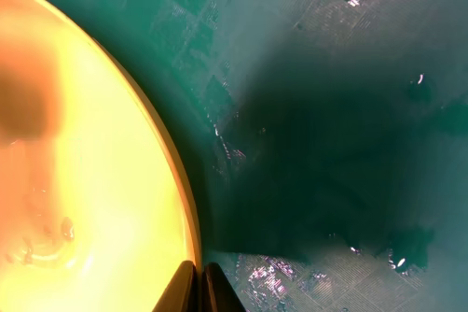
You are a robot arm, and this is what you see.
distance gripper fingertips→the yellow plate at <45, 174>? No need to be exact. Don't use digits.
Eight centimetres

